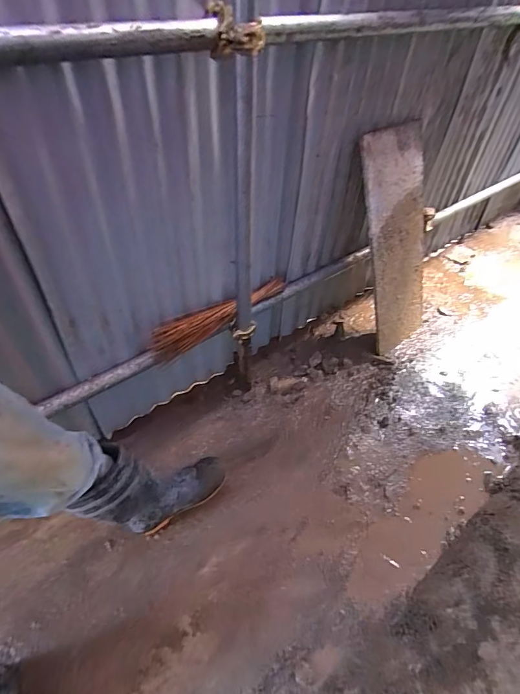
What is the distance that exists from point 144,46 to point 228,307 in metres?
0.66

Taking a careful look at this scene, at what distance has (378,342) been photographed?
153.6cm

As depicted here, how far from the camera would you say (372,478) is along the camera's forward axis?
120.9 cm

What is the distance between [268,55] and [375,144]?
23.02 inches

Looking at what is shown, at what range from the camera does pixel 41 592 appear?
95.6 cm

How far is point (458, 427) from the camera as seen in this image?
1.36 m

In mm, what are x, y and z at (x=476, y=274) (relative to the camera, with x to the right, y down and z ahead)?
(1122, -376, 2015)

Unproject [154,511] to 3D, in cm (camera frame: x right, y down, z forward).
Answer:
(-26.0, 40.3, 95.9)

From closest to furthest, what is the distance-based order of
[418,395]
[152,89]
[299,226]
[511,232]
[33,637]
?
[152,89], [33,637], [299,226], [418,395], [511,232]

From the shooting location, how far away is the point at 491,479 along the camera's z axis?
122.8 centimetres

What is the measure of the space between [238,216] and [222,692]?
3.744 feet

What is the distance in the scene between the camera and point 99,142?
31.24 inches

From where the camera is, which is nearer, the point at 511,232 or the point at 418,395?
the point at 418,395

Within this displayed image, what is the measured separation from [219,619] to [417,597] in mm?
489

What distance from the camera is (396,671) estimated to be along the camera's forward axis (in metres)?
0.82

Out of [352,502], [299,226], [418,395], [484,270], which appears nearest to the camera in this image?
[352,502]

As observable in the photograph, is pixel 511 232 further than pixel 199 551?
Yes

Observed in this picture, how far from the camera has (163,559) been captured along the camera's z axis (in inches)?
40.42

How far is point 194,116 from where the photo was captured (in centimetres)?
84.8

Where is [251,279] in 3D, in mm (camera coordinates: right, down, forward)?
(-25, -210, 1223)

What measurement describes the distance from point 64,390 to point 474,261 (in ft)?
6.75

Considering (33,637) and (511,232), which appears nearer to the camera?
(33,637)

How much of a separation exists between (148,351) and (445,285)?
1550 millimetres
